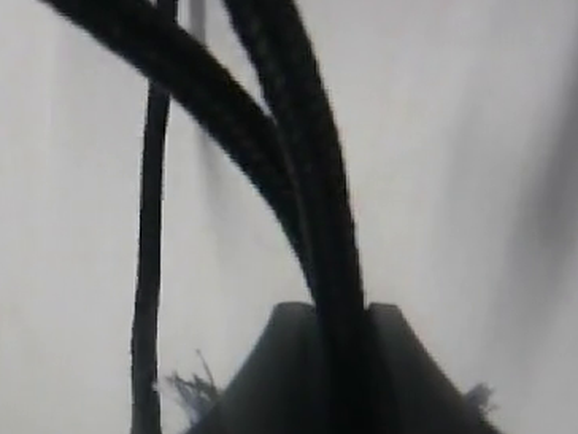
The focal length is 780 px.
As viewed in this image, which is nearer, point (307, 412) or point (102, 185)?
point (307, 412)

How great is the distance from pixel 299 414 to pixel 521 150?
162mm

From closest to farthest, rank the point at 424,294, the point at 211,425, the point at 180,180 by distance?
1. the point at 211,425
2. the point at 424,294
3. the point at 180,180

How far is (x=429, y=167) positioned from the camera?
24.4cm

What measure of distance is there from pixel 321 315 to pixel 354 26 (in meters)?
0.157

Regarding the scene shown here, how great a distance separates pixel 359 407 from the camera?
90 mm

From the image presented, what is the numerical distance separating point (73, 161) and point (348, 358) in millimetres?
262

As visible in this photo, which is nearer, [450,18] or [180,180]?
[450,18]

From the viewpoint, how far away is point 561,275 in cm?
23.1

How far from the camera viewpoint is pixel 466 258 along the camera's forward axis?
247 millimetres

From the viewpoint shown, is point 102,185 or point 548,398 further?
point 102,185

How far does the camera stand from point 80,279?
0.360m

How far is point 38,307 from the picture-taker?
0.383 metres

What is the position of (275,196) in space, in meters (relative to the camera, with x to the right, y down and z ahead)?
(-0.002, -0.003, 0.106)

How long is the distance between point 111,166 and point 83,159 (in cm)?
1.6

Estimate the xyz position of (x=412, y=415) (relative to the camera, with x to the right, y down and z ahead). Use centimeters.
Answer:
(1.3, 2.1, 8.3)

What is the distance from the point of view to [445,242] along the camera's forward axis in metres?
0.250

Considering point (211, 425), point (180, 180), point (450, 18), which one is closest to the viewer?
point (211, 425)

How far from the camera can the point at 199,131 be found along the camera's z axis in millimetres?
294

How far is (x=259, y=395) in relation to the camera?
88 mm

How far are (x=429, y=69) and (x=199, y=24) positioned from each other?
8.7cm

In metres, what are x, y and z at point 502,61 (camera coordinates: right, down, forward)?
(0.061, -0.045, 0.220)

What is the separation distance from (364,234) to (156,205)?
94mm
